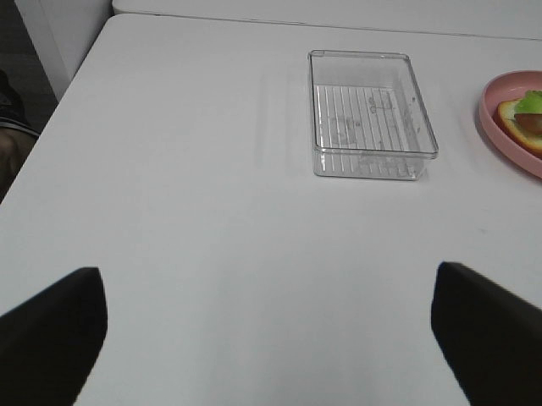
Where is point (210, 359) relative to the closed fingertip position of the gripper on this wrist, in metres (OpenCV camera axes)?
(-0.048, 0.111, 0.220)

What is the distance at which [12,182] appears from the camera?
1.613 ft

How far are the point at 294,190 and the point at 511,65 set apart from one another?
42.9 centimetres

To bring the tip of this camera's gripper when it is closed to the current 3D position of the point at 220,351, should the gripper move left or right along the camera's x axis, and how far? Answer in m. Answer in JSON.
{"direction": "left", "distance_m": 0.040}

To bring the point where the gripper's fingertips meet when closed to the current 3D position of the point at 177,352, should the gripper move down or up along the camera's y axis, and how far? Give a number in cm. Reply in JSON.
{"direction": "down", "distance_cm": 10.6}

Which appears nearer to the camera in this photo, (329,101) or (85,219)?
(85,219)

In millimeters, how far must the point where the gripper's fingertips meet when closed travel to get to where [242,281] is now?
275

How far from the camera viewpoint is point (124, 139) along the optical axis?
501 millimetres

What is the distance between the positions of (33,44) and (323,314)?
481mm

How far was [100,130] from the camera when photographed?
509 millimetres

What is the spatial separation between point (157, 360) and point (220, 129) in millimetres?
280

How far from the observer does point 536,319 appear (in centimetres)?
8.7

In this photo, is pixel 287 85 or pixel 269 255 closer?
pixel 269 255

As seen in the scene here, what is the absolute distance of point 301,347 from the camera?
35.1cm

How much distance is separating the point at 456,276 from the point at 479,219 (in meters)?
0.386

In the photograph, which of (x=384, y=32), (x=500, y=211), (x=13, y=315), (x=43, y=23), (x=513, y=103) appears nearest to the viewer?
(x=13, y=315)

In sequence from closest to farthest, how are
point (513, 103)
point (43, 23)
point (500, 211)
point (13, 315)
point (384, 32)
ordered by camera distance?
point (13, 315) < point (500, 211) < point (43, 23) < point (513, 103) < point (384, 32)

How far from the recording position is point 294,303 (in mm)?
376

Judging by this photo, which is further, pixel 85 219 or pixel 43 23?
pixel 43 23

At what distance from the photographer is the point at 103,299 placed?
120mm

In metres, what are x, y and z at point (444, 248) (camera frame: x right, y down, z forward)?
(0.177, 0.065, 0.425)

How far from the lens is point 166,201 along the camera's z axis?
444 mm

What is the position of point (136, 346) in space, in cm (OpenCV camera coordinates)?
(-10.9, 13.3, 34.5)

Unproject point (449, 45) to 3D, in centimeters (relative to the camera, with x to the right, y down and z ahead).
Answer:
(28.7, -22.3, 67.3)

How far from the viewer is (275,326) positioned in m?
0.361

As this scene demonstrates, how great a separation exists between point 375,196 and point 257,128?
169mm

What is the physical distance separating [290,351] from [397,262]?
139mm
